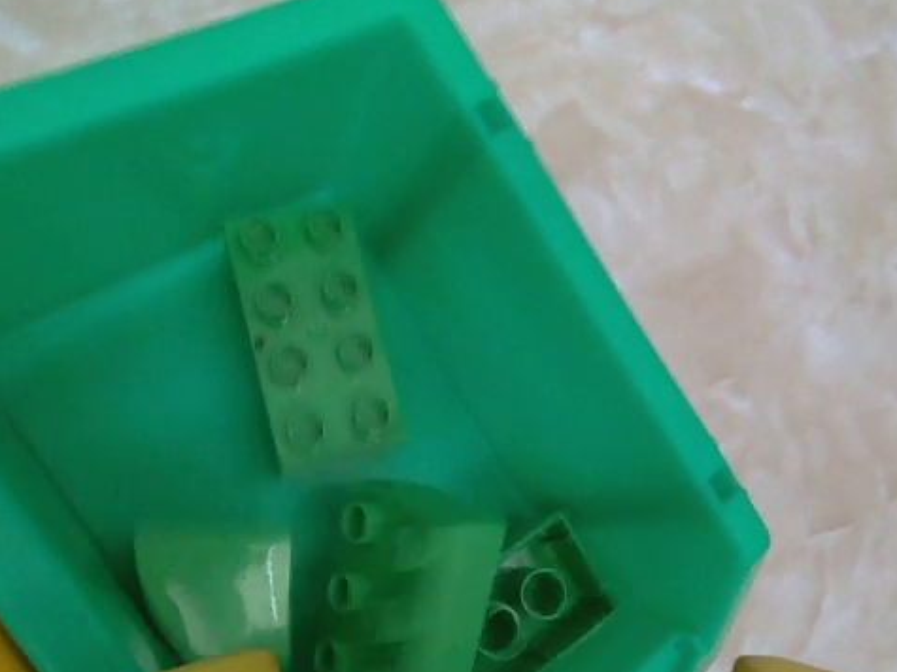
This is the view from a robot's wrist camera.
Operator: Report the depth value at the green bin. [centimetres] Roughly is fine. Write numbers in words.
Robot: fifteen centimetres
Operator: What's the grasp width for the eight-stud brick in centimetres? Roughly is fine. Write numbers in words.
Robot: three centimetres
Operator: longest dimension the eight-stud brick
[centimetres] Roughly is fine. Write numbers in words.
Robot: seven centimetres
